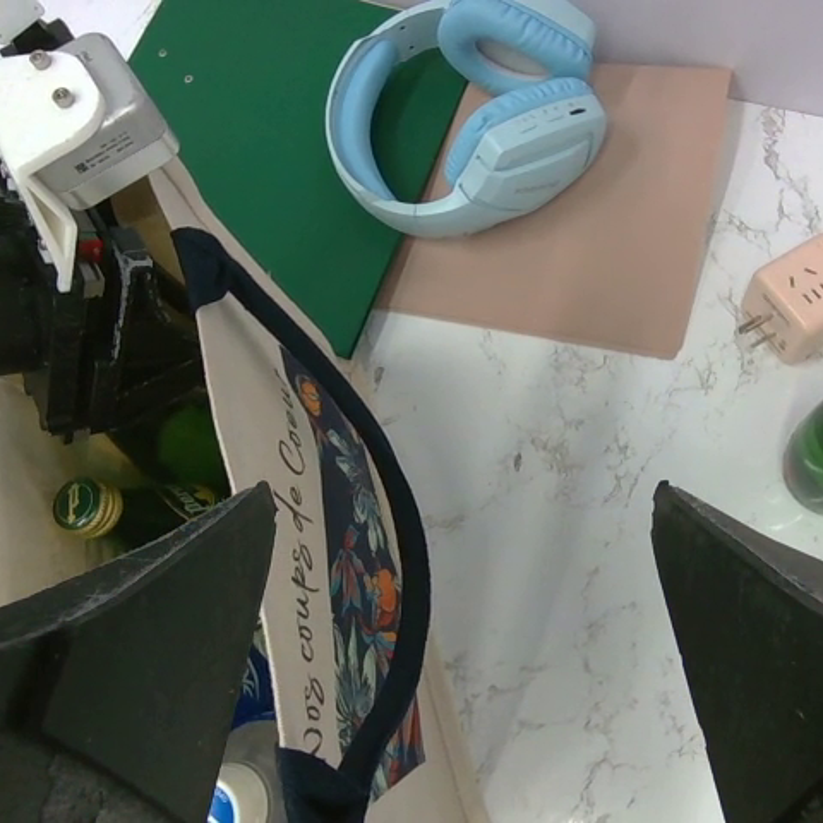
> How far ahead, along the approach direction, is the pink plug adapter at <810, 297> from the gripper fingers?
approximately 24.3 cm
> Is the pink plug adapter at <810, 297> on the left or right of the gripper as seen in the photo?
right
